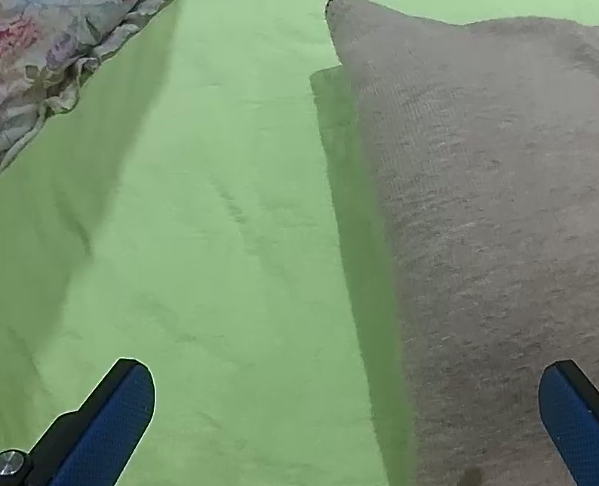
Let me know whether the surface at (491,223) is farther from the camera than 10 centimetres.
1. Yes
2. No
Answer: 1
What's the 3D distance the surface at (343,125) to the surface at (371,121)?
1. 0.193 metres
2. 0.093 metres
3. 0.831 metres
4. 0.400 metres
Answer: 2
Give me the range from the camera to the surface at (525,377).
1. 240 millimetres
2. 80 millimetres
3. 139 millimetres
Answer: 3
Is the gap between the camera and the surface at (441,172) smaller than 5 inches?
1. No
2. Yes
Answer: 1
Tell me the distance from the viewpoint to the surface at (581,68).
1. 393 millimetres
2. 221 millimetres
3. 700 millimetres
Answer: 2
